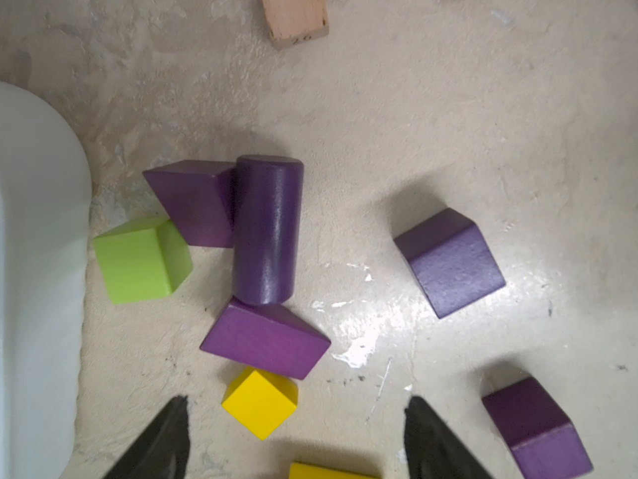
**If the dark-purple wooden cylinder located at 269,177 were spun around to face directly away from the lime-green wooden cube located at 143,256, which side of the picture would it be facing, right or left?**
right

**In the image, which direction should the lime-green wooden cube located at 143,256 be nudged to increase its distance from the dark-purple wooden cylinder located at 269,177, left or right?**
left

